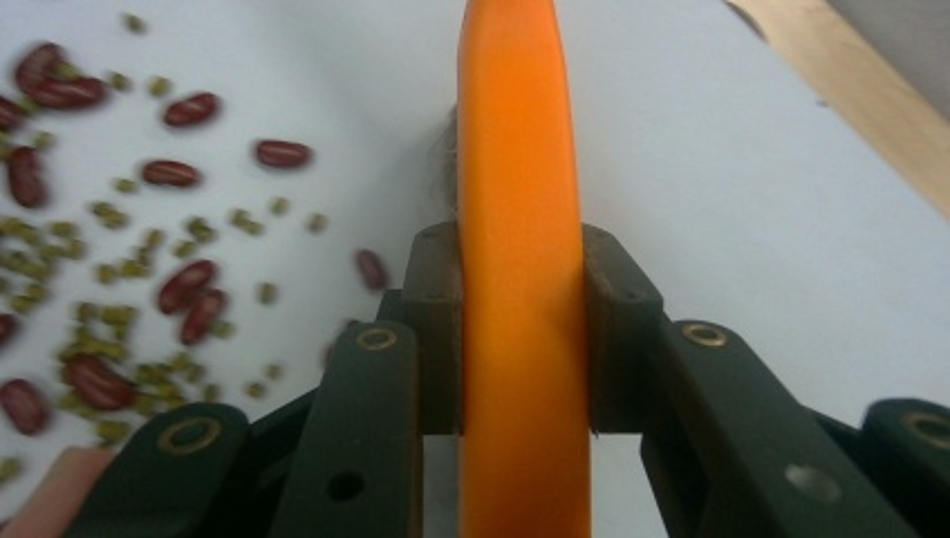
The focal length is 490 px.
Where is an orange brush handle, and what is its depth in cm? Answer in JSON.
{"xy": [525, 440], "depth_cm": 7.7}
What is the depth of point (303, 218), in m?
0.145
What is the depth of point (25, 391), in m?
0.114
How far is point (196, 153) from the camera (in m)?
0.140
